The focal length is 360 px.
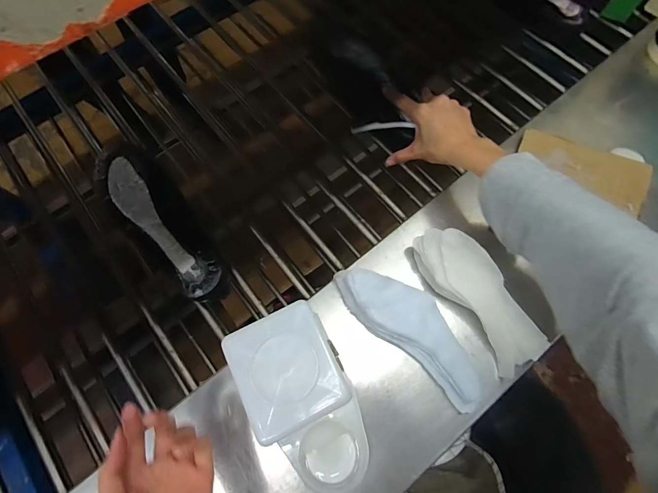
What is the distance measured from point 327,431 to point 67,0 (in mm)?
399

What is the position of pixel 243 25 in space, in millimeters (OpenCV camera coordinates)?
(-244, -630, 1014)

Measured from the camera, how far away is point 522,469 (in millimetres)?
544

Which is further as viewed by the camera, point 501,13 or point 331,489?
point 501,13

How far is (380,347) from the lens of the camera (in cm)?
45.0

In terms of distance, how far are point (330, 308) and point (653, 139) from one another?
583mm

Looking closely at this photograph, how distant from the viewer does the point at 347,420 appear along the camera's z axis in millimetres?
392

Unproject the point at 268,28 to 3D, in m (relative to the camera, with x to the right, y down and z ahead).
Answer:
(-0.176, -0.635, 1.039)

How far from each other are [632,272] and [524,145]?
29.6 cm

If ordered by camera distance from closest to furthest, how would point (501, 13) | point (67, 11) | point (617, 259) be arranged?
1. point (67, 11)
2. point (617, 259)
3. point (501, 13)

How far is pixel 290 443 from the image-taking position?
381 mm

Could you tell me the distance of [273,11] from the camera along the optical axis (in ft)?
3.337

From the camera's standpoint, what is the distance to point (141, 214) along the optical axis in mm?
493

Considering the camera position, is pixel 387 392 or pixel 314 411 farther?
pixel 387 392

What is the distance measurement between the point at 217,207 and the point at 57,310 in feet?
1.726

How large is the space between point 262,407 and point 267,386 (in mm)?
19

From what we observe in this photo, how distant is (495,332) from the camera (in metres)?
0.428

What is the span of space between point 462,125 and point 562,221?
0.605 feet

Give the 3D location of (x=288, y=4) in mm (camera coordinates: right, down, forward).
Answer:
(-117, -689, 1012)

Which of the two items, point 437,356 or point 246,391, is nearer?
point 246,391

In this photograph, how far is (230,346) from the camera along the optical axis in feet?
1.143

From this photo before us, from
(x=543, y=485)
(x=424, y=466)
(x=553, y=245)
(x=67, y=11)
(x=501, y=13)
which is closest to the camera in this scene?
(x=67, y=11)

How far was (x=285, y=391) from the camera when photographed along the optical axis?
33.9 centimetres
